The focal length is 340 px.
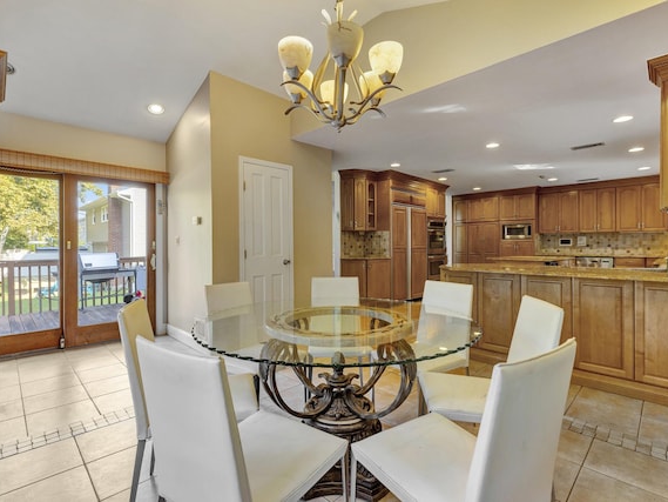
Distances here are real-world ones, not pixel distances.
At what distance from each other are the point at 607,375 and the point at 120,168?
16.7ft

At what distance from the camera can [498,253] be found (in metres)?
7.59

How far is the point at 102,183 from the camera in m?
4.02

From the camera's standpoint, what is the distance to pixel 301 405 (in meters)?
2.44

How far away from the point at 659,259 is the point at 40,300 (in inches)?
374

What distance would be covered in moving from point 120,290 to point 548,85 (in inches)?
191

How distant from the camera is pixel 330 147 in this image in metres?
4.22

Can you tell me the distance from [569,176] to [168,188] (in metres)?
6.58

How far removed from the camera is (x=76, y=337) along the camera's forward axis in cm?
387

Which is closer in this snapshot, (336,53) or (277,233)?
(336,53)

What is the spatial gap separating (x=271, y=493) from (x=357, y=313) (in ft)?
4.22

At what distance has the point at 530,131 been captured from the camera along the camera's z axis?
3.64 m

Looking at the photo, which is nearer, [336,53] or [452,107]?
[336,53]

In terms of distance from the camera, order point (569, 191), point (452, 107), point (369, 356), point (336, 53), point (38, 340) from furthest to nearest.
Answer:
point (569, 191) > point (38, 340) > point (452, 107) > point (336, 53) > point (369, 356)

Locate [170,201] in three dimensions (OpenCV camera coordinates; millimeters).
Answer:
(-1988, -602, 4207)

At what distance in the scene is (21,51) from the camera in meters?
2.74

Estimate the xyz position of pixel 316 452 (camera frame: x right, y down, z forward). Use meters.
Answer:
(-0.06, 0.68, 1.16)

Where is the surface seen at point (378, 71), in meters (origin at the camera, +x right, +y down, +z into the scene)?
(0.25, -0.99, 1.90)

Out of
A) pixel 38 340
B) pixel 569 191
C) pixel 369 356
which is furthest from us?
pixel 569 191

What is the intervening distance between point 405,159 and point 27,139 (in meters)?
4.37

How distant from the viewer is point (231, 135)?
3.31 m

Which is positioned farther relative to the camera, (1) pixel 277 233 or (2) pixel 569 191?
(2) pixel 569 191

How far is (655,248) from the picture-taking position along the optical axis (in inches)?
254
